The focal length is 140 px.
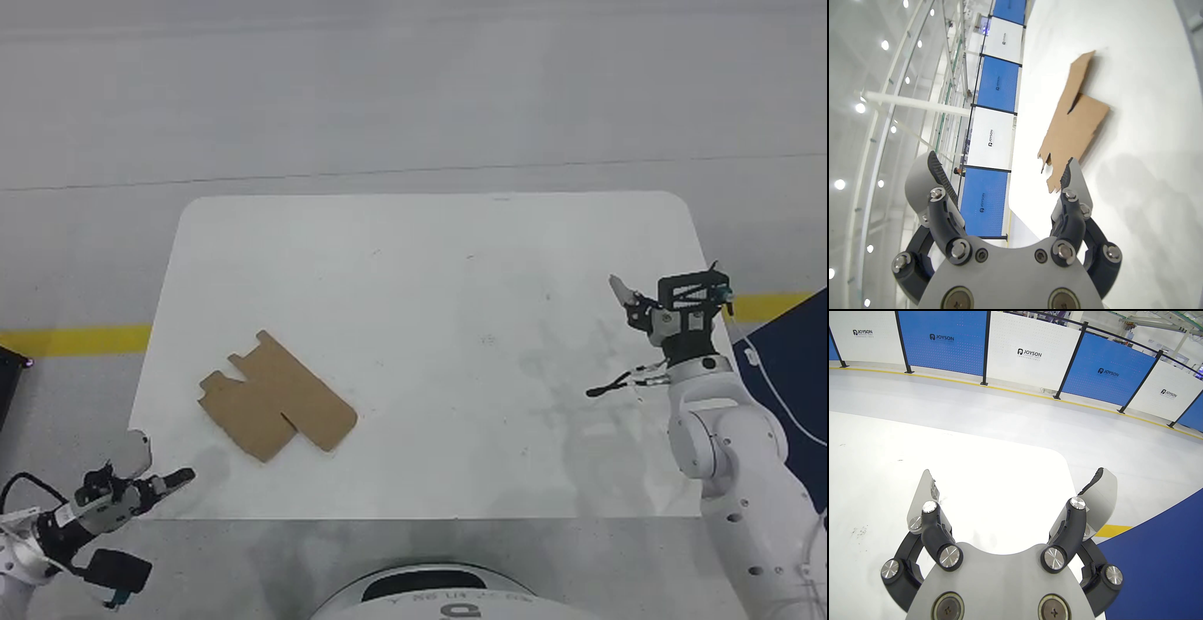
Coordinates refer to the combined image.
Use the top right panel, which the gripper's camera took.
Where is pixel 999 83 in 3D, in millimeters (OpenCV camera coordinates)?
(-289, -1822, 3377)

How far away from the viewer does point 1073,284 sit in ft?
0.165

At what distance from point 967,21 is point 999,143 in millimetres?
6079

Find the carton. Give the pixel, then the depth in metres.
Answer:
[1073, 123], 0.228 metres

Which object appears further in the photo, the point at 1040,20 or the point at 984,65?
the point at 984,65

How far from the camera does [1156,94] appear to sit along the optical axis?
0.125m

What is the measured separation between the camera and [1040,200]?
32.7 cm

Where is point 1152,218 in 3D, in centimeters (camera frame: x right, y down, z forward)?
(12.8, 5.4, 11.7)

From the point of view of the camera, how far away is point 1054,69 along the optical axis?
35.3 centimetres

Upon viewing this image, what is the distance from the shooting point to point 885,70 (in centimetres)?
375.9

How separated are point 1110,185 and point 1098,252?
4.71 inches

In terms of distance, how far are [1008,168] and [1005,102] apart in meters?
1.560

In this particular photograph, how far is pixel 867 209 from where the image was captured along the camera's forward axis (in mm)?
3176

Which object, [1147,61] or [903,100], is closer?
[1147,61]

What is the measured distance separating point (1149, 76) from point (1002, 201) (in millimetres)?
2946

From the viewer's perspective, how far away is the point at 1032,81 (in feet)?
1.694

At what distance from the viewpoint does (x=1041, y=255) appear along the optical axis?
6.1 cm

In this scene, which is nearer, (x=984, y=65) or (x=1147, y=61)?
(x=1147, y=61)
